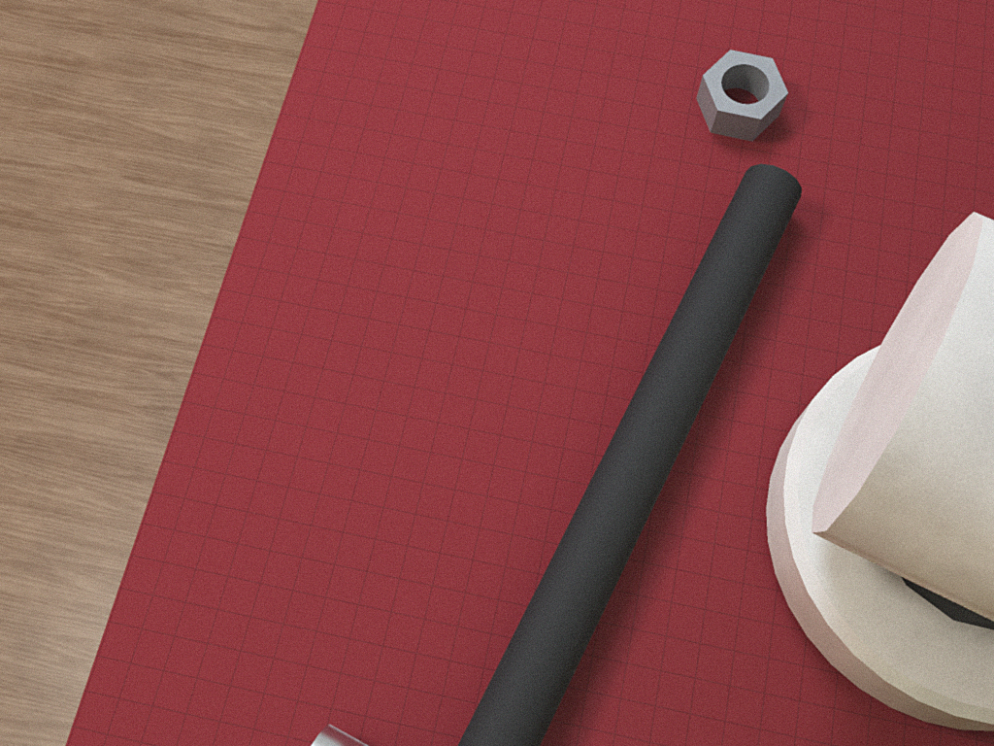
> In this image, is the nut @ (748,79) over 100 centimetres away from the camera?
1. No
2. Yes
1. No
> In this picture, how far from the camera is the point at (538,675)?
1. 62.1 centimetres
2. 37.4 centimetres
2. 37.4 centimetres
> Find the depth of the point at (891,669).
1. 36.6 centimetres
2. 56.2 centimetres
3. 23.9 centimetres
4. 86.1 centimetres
1. 36.6 centimetres
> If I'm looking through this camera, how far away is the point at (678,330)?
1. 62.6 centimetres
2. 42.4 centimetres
2. 42.4 centimetres
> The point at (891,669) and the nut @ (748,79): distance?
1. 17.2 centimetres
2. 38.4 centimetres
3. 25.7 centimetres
3. 25.7 centimetres
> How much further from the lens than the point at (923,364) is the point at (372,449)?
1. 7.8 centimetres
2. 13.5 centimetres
2. 13.5 centimetres
